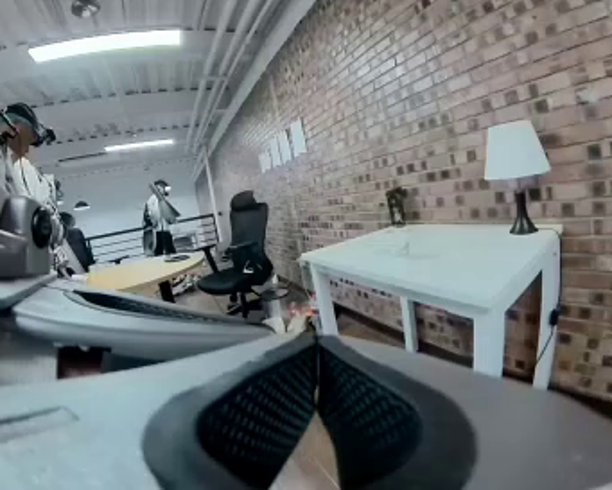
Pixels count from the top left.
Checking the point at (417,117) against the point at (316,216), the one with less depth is the point at (417,117).
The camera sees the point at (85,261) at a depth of 2.34 meters.
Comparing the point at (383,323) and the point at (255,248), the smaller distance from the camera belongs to the point at (383,323).
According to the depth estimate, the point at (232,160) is 4.37 meters from the camera.
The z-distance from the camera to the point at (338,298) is 2.33 meters.
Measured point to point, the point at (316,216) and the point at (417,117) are 1.25 meters apart.
